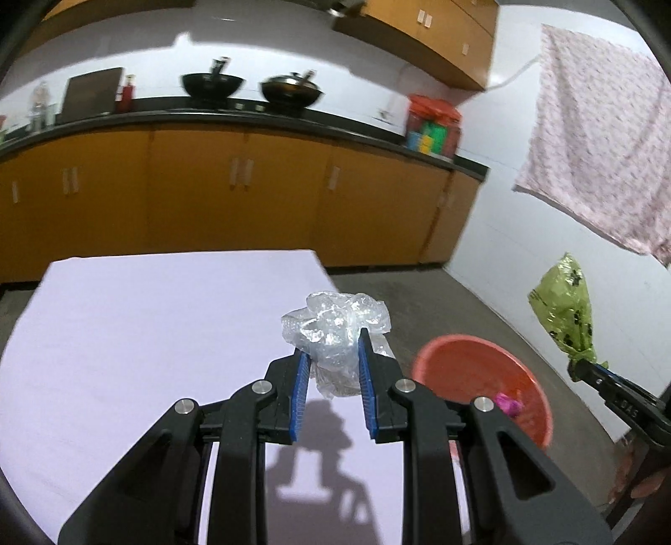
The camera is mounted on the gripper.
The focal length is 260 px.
* **camera distance difference the surface at (446, 165) vs the surface at (374, 418):** 124.8 centimeters
* **depth of the surface at (254, 229):** 107.8 centimeters
* **farther one between the surface at (284, 299) and the surface at (349, 269):** the surface at (349, 269)
